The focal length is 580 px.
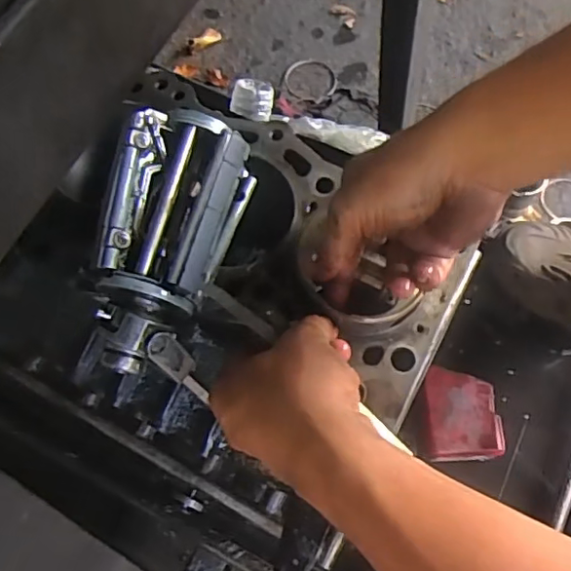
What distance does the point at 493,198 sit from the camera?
0.31 metres

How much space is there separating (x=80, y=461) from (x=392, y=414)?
18.41 inches

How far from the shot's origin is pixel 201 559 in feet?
2.23

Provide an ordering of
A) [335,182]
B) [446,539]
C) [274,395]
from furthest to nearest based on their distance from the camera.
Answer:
[335,182] → [274,395] → [446,539]

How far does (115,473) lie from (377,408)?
44.3 cm

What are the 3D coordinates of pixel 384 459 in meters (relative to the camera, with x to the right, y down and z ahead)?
(0.041, 0.073, 0.245)

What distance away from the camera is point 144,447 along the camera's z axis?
2.231ft

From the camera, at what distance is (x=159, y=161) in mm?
375

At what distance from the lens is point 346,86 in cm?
110.1

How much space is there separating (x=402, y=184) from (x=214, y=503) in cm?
51.0

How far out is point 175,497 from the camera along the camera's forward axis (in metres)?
0.68

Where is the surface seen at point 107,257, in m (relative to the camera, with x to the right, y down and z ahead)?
(-0.106, -0.017, 0.348)

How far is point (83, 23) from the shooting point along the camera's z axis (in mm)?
149

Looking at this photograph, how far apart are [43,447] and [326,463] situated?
0.56 metres

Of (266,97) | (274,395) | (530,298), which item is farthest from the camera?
(266,97)

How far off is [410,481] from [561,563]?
0.06 m

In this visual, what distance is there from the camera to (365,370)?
38.5cm

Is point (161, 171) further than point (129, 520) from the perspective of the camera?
No

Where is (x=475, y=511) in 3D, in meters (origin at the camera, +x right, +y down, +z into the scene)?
(0.073, 0.087, 0.225)

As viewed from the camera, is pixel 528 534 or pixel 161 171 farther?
pixel 161 171

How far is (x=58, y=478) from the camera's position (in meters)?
0.79

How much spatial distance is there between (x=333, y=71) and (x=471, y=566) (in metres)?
1.05

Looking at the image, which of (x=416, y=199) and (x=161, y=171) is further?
(x=161, y=171)
